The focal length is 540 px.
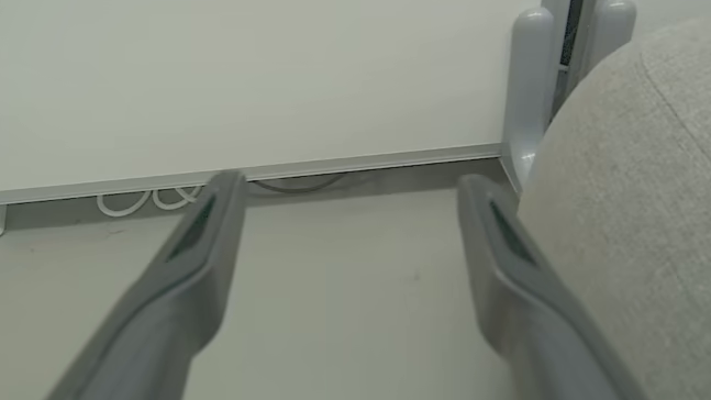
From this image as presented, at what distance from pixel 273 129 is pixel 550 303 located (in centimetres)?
53.0

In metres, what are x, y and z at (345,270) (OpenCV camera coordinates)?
(-0.012, 0.078, 0.603)

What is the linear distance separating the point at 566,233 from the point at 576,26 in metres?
0.354

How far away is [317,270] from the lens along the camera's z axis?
1.989 feet

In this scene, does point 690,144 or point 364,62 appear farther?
point 364,62

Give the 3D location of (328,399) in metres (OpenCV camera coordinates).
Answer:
(-0.025, 0.178, 0.494)

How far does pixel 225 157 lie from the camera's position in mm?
609

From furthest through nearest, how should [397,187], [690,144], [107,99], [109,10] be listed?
[397,187] → [107,99] → [109,10] → [690,144]

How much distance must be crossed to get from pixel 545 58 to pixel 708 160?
14.68 inches

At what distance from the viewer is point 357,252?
2.040 feet

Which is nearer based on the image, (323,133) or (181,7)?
(181,7)

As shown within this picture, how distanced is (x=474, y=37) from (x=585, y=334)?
0.495 m

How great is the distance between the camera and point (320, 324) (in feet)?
1.813

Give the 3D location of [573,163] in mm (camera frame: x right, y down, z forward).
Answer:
(109, -19, 269)

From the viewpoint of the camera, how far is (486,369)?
0.503 m

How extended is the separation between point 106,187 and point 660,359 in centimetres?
59.8

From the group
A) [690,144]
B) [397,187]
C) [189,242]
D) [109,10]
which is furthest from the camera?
[397,187]

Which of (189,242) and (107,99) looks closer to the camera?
(189,242)

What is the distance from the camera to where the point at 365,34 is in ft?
1.694

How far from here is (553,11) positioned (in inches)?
20.25

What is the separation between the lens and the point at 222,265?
0.295 ft

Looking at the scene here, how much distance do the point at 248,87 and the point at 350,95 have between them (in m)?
0.105

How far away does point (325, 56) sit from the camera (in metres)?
0.530
